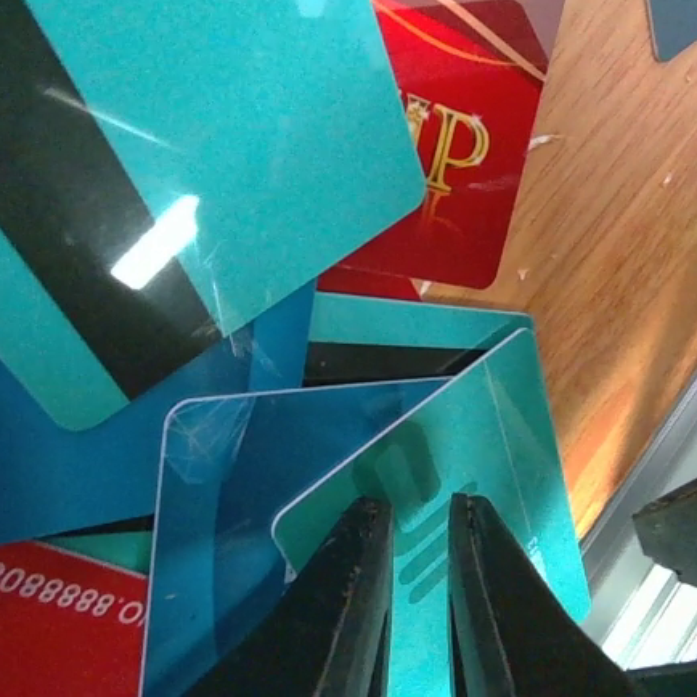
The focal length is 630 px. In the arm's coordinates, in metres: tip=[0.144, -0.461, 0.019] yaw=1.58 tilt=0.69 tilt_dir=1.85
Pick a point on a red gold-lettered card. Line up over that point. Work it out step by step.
Red gold-lettered card: pixel (469, 45)
Where the gripper would land: (390, 505)
Gap right in the image ≈ 0.015 m
Gap up in the image ≈ 0.071 m
Image right, in the arm's axes = (cos(yaw), sin(yaw)) = (cos(1.58), sin(1.58)) = (-0.009, 1.000)
Image up, in the arm's axes = (-sin(yaw), cos(yaw)) = (-1.000, -0.009)
Move = gap right · image right + gap up · image up = 0.015 · (-0.009, 1.000) + 0.071 · (-1.000, -0.009) = (-0.071, 0.014) m
Goal = tip + move = (0.144, -0.461) + (-0.071, 0.014) = (0.073, -0.447) m
Distance to move = √((-0.071)² + 0.014²) = 0.072 m
Lined up before moving (within 0.02 m)? 0.072 ≥ 0.02, so no
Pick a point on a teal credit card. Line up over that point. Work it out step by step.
Teal credit card: pixel (479, 436)
Where the gripper would land: (390, 505)
Gap right in the image ≈ 0.020 m
Gap up in the image ≈ 0.006 m
Image right, in the arm's axes = (cos(yaw), sin(yaw)) = (cos(1.58), sin(1.58)) = (-0.009, 1.000)
Image up, in the arm's axes = (-sin(yaw), cos(yaw)) = (-1.000, -0.009)
Move = gap right · image right + gap up · image up = 0.020 · (-0.009, 1.000) + 0.006 · (-1.000, -0.009) = (-0.006, 0.020) m
Goal = tip + move = (0.144, -0.461) + (-0.006, 0.020) = (0.138, -0.441) m
Distance to move = √((-0.006)² + 0.020²) = 0.021 m
Lined up before moving (within 0.02 m)? 0.021 ≥ 0.02, so no
